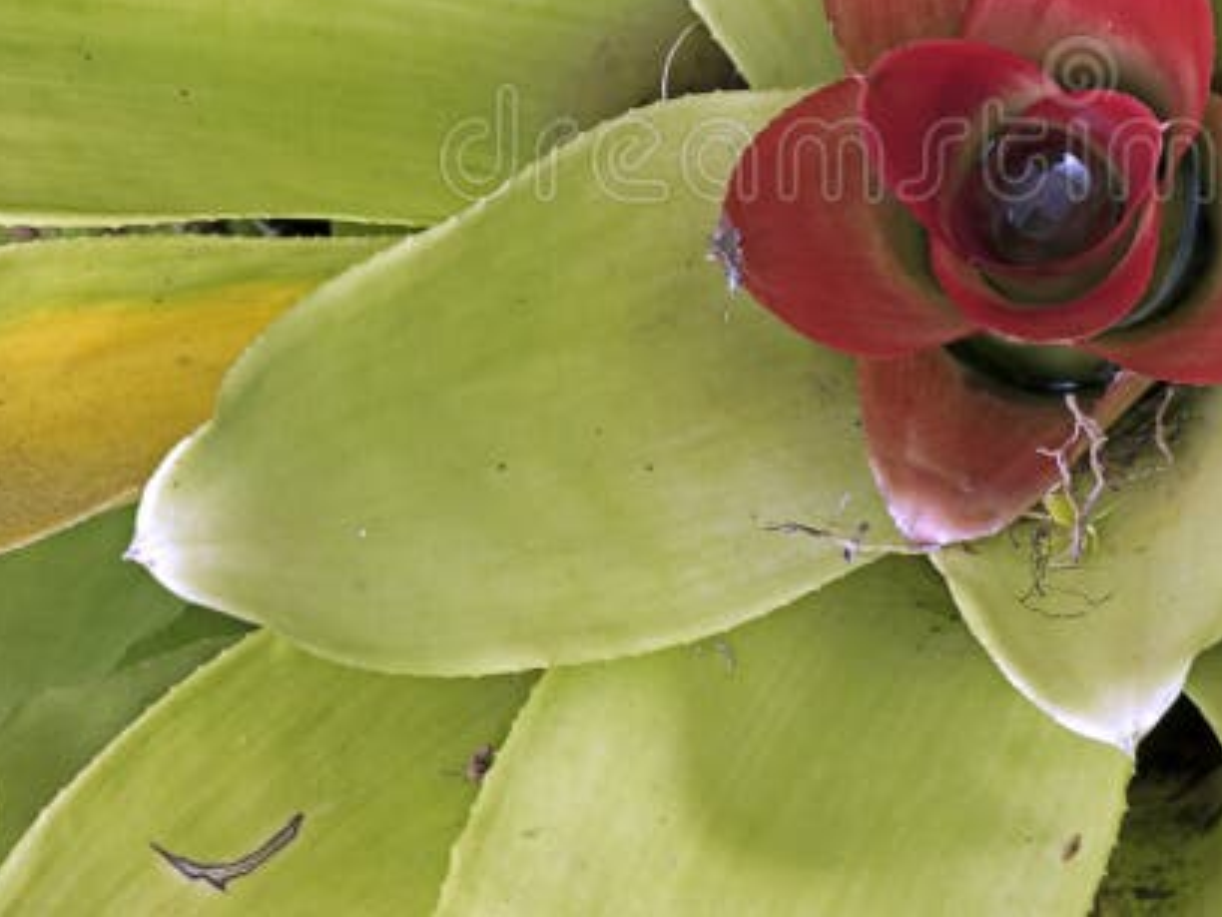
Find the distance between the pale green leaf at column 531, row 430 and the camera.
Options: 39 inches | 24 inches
24 inches
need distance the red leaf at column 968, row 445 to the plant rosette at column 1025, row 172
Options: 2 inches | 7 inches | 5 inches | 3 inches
2 inches
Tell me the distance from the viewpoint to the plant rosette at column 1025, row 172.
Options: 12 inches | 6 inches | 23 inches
23 inches
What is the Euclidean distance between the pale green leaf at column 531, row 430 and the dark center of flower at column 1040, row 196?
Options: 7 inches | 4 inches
4 inches
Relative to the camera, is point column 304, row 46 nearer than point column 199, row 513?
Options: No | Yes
No
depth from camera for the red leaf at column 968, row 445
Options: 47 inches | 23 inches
23 inches
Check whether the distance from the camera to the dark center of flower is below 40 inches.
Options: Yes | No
Yes
